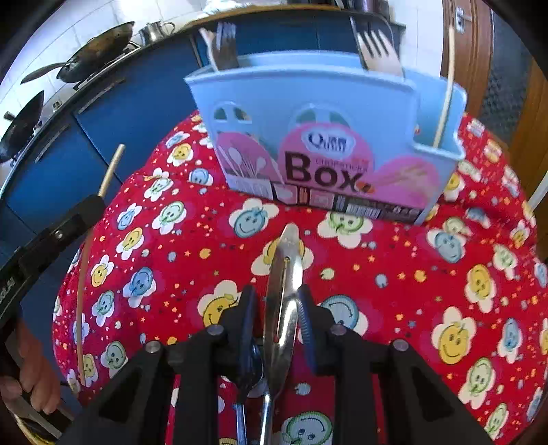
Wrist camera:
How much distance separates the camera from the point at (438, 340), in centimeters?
9cm

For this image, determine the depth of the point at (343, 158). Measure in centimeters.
12cm

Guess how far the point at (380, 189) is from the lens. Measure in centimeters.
13cm

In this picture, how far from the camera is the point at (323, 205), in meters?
0.16m

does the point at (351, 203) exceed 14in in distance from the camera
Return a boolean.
false

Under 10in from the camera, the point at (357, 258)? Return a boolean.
true

